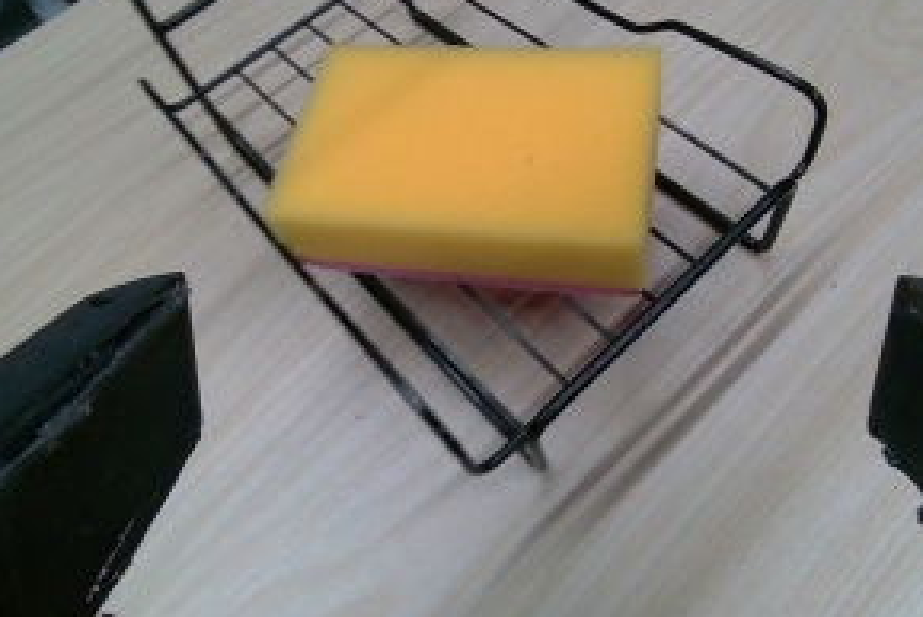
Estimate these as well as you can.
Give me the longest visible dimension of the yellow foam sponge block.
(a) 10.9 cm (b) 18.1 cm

(a)

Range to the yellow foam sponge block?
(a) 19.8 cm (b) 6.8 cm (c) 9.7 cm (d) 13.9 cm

(a)

